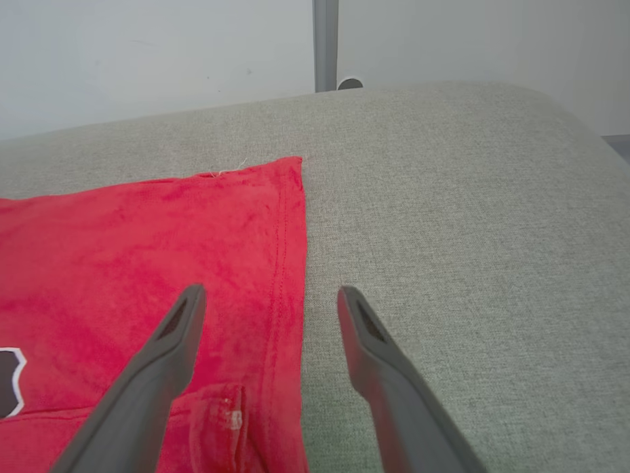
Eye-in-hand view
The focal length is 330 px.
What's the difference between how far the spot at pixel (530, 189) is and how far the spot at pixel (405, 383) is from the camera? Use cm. 17.1 cm
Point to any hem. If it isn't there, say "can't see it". (288, 264)
